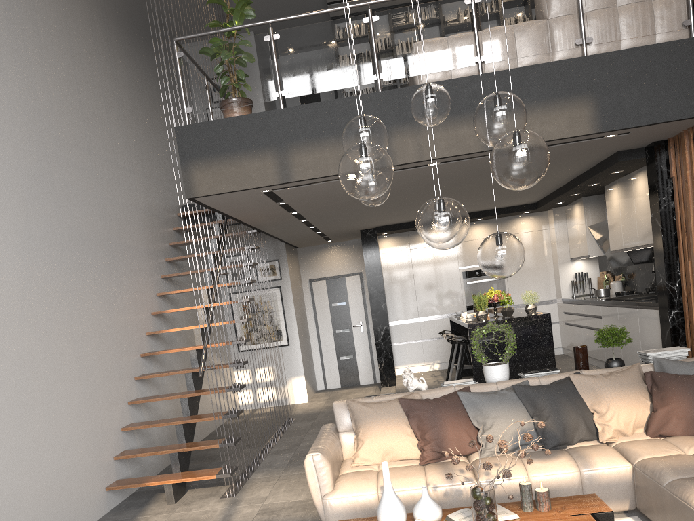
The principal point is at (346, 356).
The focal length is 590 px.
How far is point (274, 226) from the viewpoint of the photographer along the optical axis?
7.59 meters

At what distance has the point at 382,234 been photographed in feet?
30.9

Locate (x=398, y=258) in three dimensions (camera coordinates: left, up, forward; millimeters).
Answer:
(-832, 1598, 9645)

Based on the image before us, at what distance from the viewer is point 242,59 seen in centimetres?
498

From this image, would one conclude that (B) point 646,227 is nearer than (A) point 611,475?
No

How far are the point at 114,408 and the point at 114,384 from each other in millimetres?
245

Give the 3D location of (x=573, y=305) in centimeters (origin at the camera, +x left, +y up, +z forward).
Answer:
(-331, 75, 866)

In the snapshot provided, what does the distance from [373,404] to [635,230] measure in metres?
4.07

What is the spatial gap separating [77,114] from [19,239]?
1867mm

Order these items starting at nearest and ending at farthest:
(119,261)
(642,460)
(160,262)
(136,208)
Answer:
(642,460)
(119,261)
(136,208)
(160,262)

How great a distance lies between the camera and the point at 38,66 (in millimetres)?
5217

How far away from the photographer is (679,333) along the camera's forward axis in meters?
5.63

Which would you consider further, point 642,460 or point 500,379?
point 500,379

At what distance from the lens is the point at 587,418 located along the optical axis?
13.8 ft

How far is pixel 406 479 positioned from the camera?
12.9 ft

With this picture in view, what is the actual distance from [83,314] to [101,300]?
0.39 metres

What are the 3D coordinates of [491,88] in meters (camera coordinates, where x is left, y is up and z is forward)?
(-1.17, 2.16, 4.78)

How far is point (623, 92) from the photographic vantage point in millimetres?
4704

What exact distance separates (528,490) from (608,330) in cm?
221

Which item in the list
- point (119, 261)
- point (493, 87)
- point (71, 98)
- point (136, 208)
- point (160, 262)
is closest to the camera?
point (493, 87)

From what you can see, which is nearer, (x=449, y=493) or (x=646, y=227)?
(x=449, y=493)

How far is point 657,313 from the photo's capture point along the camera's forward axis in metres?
5.90

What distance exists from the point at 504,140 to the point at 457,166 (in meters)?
3.08
